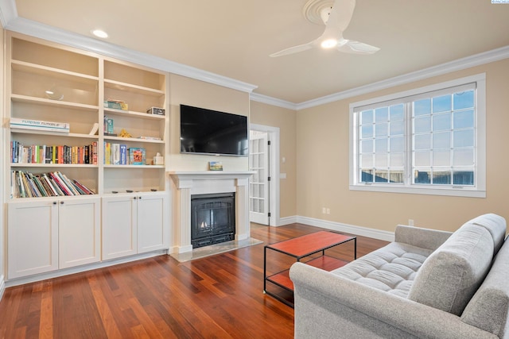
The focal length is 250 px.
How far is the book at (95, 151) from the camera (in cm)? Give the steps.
Edge pixels: (94, 141), (95, 164)
True span ≈ 27.6 cm
Apparent span = √((95 − 94)² + (164 − 141)²) = 23 px
Distance = focal length × true span ÷ apparent span = 250 × 27.6 ÷ 23 = 300.0 cm
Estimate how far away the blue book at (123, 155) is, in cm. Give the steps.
Edge pixels: (123, 144), (123, 164)
True span ≈ 26.9 cm
Apparent span = 164 − 144 = 20 px
Distance = focal length × true span ÷ apparent span = 250 × 26.9 ÷ 20 = 336.2 cm
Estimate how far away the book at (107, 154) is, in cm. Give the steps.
Edge pixels: (107, 142), (107, 164)
True span ≈ 28.5 cm
Apparent span = 164 − 142 = 22 px
Distance = focal length × true span ÷ apparent span = 250 × 28.5 ÷ 22 = 323.9 cm
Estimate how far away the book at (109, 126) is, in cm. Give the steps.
Edge pixels: (109, 118), (110, 134)
True span ≈ 20.2 cm
Apparent span = √((110 − 109)² + (134 − 118)²) = 16 px
Distance = focal length × true span ÷ apparent span = 250 × 20.2 ÷ 16 = 315.6 cm
